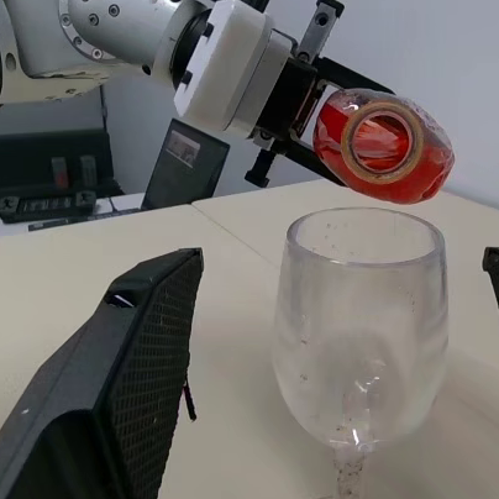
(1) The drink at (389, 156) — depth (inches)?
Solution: About 8.3 inches.
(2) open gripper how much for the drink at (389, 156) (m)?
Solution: About 0.044 meters.
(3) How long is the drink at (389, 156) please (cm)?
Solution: About 6.6 centimeters.
